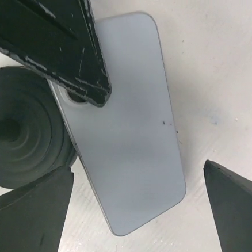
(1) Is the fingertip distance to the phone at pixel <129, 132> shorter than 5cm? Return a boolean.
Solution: True
